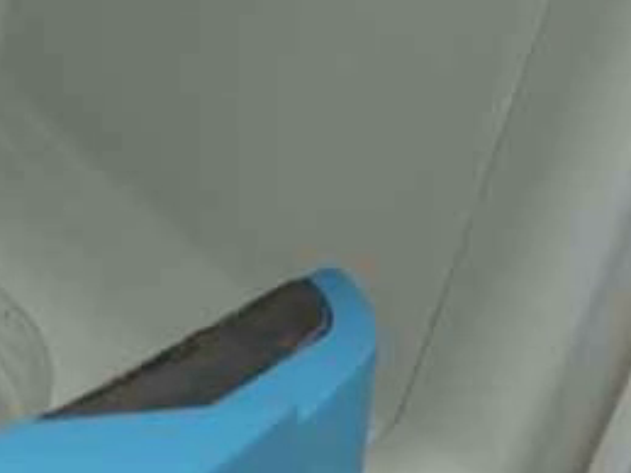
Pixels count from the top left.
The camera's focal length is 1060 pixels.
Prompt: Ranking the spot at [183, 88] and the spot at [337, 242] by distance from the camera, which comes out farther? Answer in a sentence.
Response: The spot at [183, 88] is further away.

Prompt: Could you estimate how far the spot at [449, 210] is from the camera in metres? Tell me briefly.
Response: Approximately 0.225 meters.

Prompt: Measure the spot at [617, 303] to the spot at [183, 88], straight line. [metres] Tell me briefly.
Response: Somewhere around 0.145 meters.

